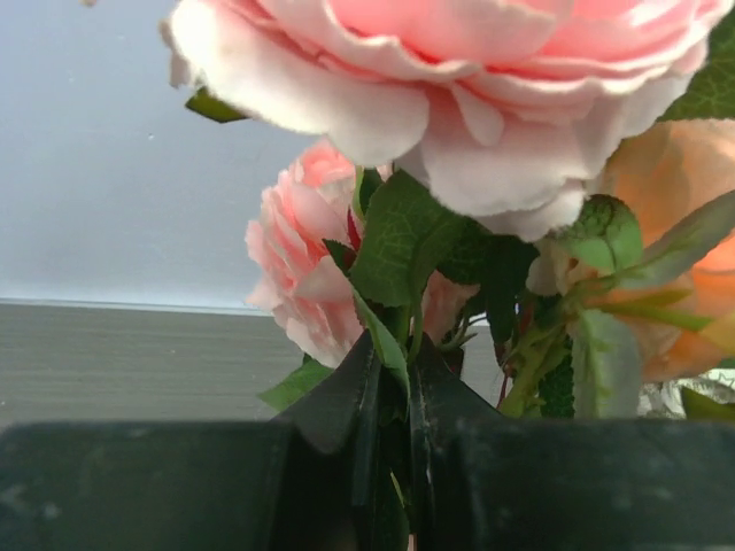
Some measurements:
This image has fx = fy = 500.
> Based on this photo, what's the distance between point 603,366 and point 579,264, in mm?
21
> Which sits in front relative to the camera, point 255,278 or point 603,366?
point 603,366
> Point 118,268 is how far from the camera, in mm?
670
> Checking: how far is point 579,264 from my camera right now, in mm?
100
> What is the distance between the camera and point 549,169, in mm?
67
> Distance of point 582,285 from the lens, in mm?
100
> Kindly provide the distance between point 582,285 and point 549,169. (in mm)
42
> Along the viewing direction, how far away is point 386,272, in mm?
109
